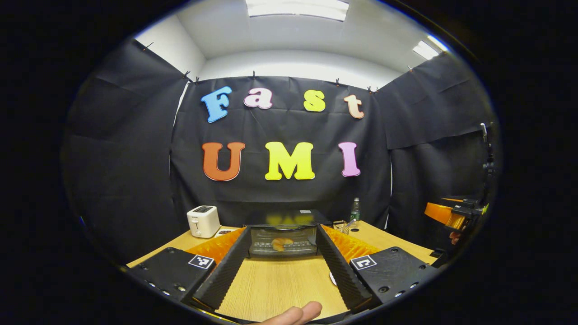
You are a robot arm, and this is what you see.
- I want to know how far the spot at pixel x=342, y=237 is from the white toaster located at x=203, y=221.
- roughly 68.1 cm
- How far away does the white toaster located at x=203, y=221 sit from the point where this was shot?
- Estimated at 56.2 cm.
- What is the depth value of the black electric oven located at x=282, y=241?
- Roughly 47.1 cm from the viewpoint.
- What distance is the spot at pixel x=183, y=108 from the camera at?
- 87.2 cm from the camera.
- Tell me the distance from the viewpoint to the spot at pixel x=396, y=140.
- The spot at pixel x=396, y=140 sits about 95.9 cm away.
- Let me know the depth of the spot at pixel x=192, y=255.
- 6.1 cm.
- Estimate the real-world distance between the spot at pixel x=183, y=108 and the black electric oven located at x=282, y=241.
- About 126.9 cm apart.
